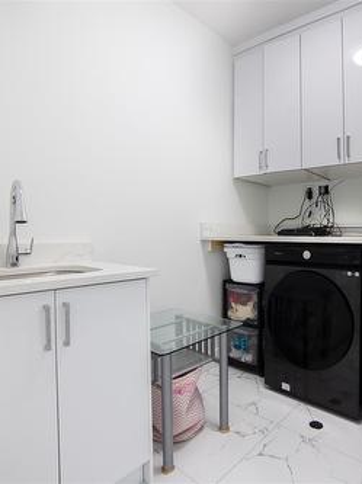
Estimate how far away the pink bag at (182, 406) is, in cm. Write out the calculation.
Endpoints: (180, 376), (180, 443)
True size ≈ 32.9 cm
Size in pixels = 443 - 376 = 67 px
Focal length ≈ 310 px
Depth = focal length × true size / size in pixels = 310 × 32.9 / 67 = 152.2 cm
